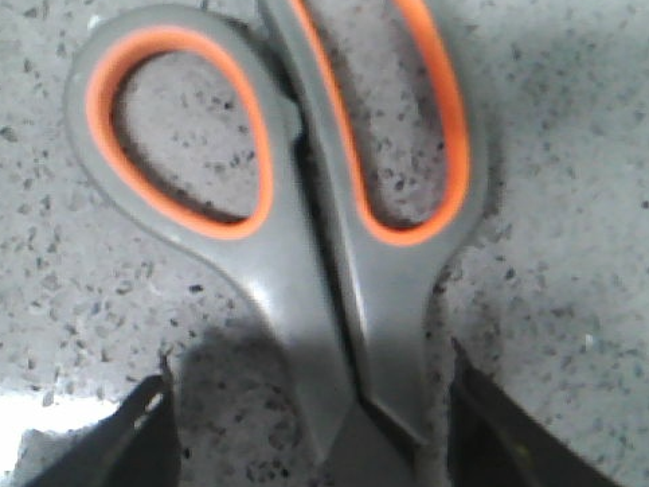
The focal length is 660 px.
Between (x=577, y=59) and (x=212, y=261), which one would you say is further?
(x=577, y=59)

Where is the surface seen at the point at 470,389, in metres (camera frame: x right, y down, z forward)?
(0.023, 0.023, 0.106)

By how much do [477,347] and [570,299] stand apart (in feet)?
0.072

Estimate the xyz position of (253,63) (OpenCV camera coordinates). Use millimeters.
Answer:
(-13, -33, 122)

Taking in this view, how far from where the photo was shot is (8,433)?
124mm

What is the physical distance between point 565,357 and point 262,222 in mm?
68

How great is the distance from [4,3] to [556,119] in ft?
0.371

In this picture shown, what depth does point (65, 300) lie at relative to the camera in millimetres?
126

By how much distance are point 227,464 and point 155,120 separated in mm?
68

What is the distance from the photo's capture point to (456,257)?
0.442 feet

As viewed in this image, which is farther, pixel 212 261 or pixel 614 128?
pixel 614 128

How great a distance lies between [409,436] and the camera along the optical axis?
0.410 ft

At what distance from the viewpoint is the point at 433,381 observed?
0.133 meters

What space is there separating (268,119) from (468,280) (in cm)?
5.2

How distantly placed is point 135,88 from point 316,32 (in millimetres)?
38

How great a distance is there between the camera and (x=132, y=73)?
0.423 ft

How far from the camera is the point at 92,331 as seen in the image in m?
0.126

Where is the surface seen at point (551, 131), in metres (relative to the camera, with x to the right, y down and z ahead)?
(0.047, -0.023, 0.139)

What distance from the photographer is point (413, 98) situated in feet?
0.442

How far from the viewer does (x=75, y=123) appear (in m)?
0.120
